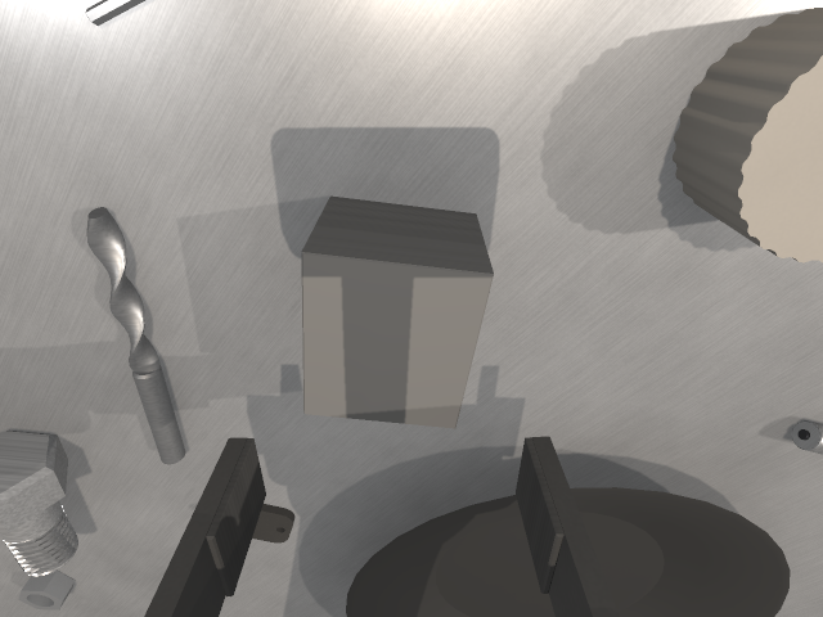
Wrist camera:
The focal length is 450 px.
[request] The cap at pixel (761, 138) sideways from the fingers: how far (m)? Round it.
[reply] Right: 0.07 m
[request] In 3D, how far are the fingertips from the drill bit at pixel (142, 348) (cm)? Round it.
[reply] 9 cm
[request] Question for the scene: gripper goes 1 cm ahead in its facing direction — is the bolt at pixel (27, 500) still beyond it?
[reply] Yes
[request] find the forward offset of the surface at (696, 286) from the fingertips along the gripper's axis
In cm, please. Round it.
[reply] 4 cm
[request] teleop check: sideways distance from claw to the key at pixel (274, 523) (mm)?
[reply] Left: 55 mm
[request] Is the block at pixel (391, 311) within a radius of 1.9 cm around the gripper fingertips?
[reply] No
